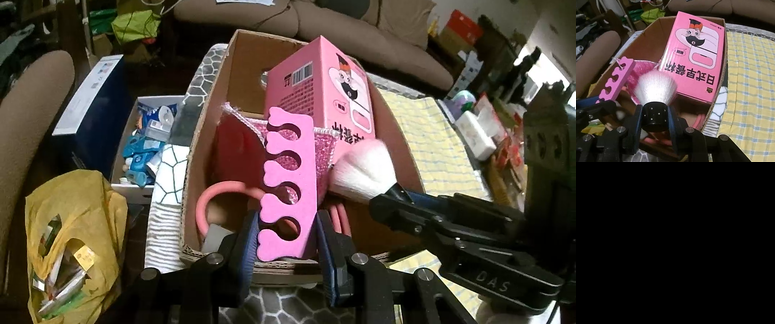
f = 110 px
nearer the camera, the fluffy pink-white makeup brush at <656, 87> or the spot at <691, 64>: fluffy pink-white makeup brush at <656, 87>
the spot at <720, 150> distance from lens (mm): 62
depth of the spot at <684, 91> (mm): 173
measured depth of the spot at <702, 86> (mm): 176
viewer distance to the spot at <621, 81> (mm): 145
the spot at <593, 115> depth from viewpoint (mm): 105
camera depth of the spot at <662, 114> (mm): 108
